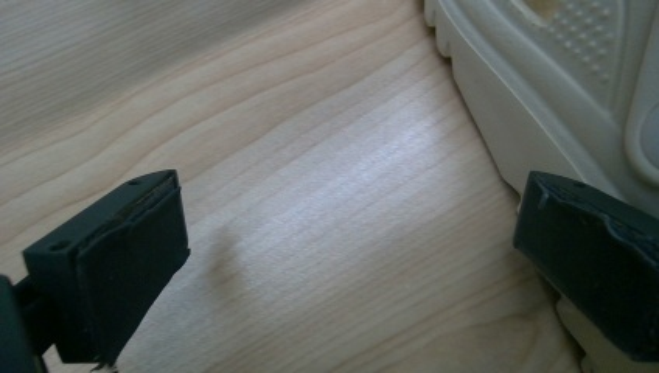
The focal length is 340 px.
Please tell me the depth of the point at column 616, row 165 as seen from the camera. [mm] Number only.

76

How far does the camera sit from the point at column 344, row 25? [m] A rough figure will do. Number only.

0.15

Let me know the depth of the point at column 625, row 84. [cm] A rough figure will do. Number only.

7

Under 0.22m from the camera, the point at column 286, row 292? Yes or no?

yes

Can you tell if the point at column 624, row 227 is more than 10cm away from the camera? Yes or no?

no

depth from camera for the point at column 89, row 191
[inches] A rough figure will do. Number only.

5

